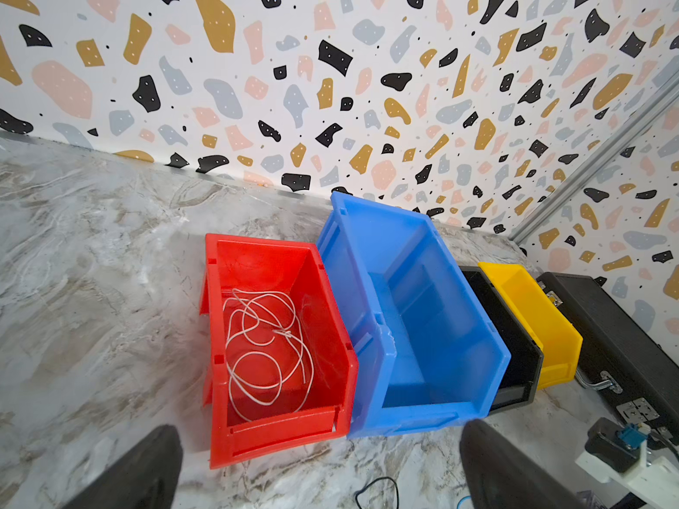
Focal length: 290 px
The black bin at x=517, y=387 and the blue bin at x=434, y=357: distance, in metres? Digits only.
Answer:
0.113
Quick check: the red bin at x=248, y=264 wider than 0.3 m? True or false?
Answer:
False
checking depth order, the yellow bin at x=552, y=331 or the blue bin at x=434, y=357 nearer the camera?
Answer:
blue bin
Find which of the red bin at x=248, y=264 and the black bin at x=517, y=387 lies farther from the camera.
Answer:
black bin
